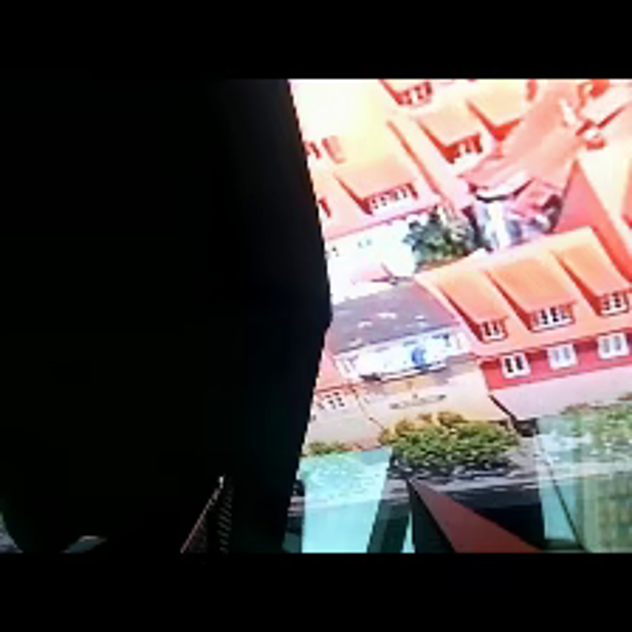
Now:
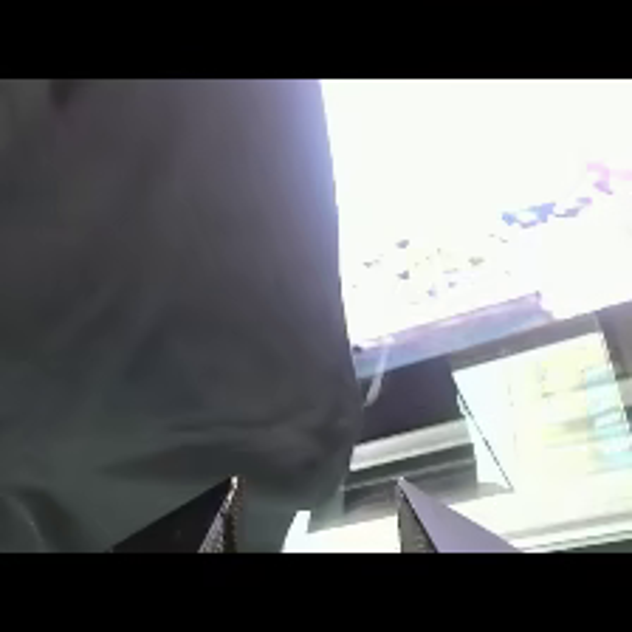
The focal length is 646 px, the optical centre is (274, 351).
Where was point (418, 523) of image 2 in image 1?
on the gripper
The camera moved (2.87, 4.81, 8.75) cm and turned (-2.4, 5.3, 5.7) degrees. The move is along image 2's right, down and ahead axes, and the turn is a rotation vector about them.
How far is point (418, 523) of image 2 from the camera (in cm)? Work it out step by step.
Match in image 1: it moves with the camera, so can't triangulate
Estimated depth ≈ 16.6 cm
